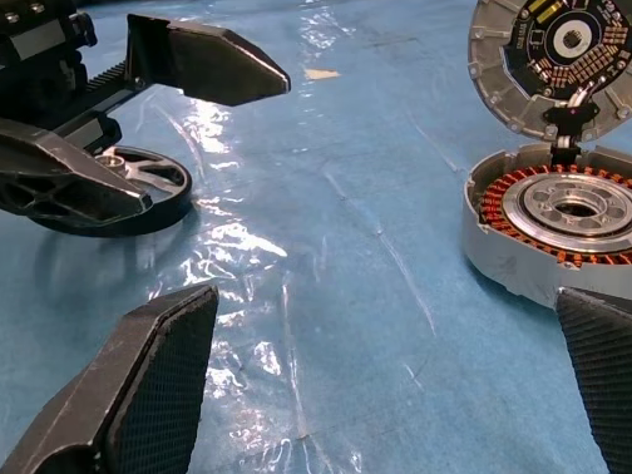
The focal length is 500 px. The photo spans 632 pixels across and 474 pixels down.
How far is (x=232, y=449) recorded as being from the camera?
156 mm

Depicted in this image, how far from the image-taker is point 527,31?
0.686ft

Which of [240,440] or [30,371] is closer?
[240,440]

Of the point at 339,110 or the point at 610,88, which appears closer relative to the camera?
the point at 610,88

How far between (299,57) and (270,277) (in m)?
0.29

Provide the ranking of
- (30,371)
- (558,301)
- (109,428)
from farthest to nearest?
(30,371) > (558,301) > (109,428)

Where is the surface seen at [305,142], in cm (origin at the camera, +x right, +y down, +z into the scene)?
(-0.7, -6.0, 31.8)

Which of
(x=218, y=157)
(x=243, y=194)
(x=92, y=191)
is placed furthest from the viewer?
(x=218, y=157)

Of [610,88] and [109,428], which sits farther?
[610,88]

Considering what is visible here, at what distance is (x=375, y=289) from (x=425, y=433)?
6.8 centimetres

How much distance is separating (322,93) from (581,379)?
32.0 centimetres

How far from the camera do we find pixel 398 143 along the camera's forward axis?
30.8 cm

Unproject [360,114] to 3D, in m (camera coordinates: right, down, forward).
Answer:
(0.031, -0.084, 0.343)

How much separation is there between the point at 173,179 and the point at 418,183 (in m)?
0.13

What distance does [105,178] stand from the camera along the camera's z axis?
0.13 metres

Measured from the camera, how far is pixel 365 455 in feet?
0.49

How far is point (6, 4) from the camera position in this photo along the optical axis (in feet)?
0.52

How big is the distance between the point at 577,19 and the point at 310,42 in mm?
311

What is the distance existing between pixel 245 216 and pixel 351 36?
0.29 m

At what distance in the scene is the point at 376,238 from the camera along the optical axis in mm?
234

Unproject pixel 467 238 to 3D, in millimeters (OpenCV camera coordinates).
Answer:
(63, 1, 205)

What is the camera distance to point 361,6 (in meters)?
0.56

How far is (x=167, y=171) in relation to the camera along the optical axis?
0.27m
